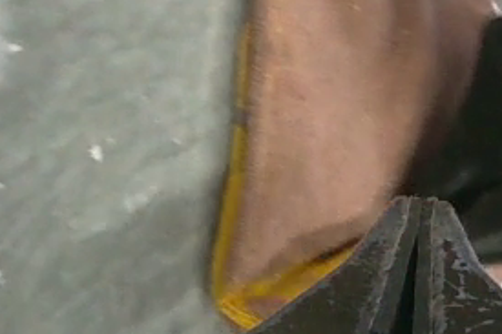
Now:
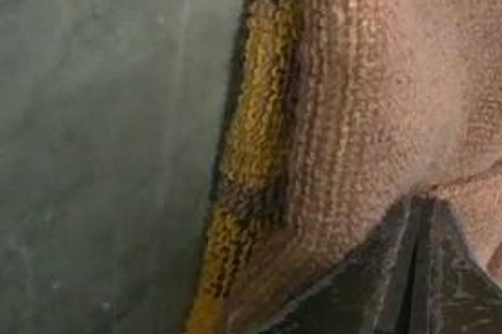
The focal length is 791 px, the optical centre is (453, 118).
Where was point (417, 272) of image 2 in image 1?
on the gripper
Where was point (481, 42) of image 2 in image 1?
[381, 47]
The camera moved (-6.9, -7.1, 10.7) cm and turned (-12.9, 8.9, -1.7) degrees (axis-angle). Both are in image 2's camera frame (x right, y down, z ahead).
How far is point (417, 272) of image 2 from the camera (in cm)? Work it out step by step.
In image 1: it moves with the camera, so can't triangulate
Depth ≈ 10.4 cm
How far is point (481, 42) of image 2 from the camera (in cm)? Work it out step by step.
In image 1: (381, 47)
Lens distortion: small
Without the rotation = (381, 47) rotated by (12.9, -8.9, 1.7) degrees = (252, -149)
Parallax in x = 252 - 481 = -229 px
Pixels from centre = 252 - 453 = -201 px
Depth = (focal length * move right - pixels from centre * move ahead) / parallax = (791 * (-6.9) - (-201) * 10.7) / (-229) = (-5457.9 - (-2150.7)) / (-229) = -3307.2 / (-229) = 14.4 cm
